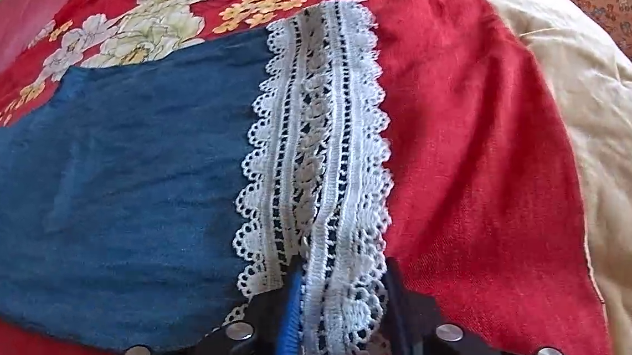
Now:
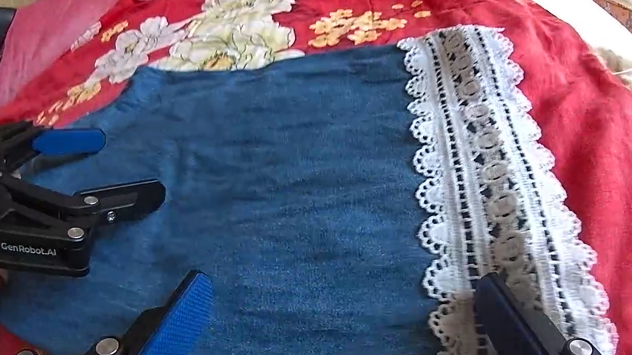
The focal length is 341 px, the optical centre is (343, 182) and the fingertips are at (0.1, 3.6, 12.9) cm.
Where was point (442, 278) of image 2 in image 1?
[250, 239]
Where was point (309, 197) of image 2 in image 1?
[162, 170]
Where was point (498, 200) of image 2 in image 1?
[305, 167]
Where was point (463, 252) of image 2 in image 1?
[270, 217]
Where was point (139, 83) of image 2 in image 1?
[68, 82]
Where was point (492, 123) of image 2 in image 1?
[325, 93]
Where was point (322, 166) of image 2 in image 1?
[178, 143]
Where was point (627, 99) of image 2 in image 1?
[512, 57]
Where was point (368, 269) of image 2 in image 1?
[192, 231]
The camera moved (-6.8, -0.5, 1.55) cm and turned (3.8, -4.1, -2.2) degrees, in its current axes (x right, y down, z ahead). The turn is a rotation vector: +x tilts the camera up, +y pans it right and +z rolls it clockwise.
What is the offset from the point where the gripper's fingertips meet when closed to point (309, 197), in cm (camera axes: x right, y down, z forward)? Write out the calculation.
Match in image 1: (162, 170)
Lens distortion: too large to triangulate
Estimated depth ≈ 15.4 cm
Right of the camera = (x − centre x) × depth ÷ focal length = (309 − 343) × 15.4 ÷ 341 = -1.5 cm
Down from the camera = (y − centre y) × depth ÷ focal length = (197 − 182) × 15.4 ÷ 341 = 0.7 cm
Offset = (right, down, depth) − fingertips = (-1.5, 0.7, 15.4) − (0.1, 3.6, 12.9) = (-1.6, -2.9, 2.5) cm
Between the fingers? no
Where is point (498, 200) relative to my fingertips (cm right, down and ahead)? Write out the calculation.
Match in image 1: (305, 167)
Lens distortion: too large to triangulate
Estimated depth ≈ 12.9 cm
Right of the camera ≈ 6.3 cm
Down from the camera ≈ 0.7 cm
Offset = (right, down, depth) − fingertips = (6.3, 0.7, 12.9) − (0.1, 3.6, 12.9) = (6.2, -2.9, 0.0) cm
Between the fingers? no
